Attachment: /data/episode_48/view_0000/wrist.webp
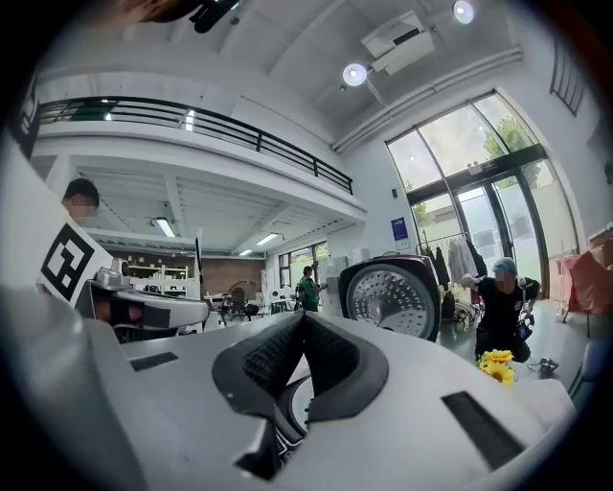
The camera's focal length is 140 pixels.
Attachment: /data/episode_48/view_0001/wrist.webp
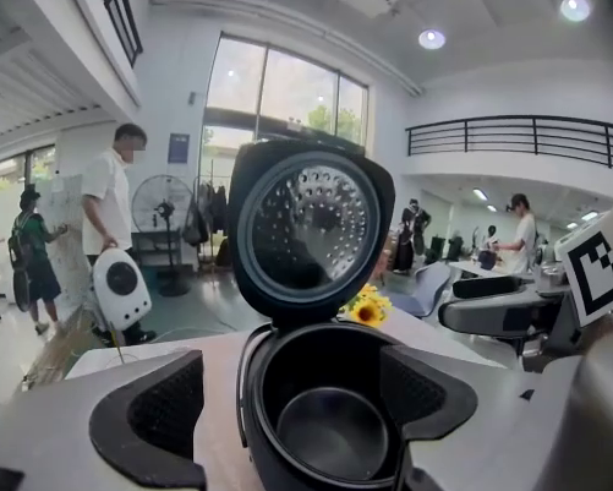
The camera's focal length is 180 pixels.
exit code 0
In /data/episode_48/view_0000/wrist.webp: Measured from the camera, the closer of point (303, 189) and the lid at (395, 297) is the lid at (395, 297).
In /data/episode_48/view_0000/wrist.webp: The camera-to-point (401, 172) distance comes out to 9.6 ft.
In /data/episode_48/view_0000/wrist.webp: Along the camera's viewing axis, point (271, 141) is 7.8 ft out.
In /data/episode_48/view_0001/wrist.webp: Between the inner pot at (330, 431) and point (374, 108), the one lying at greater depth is point (374, 108).
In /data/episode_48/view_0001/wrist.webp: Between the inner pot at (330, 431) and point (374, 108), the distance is 17.6 ft.
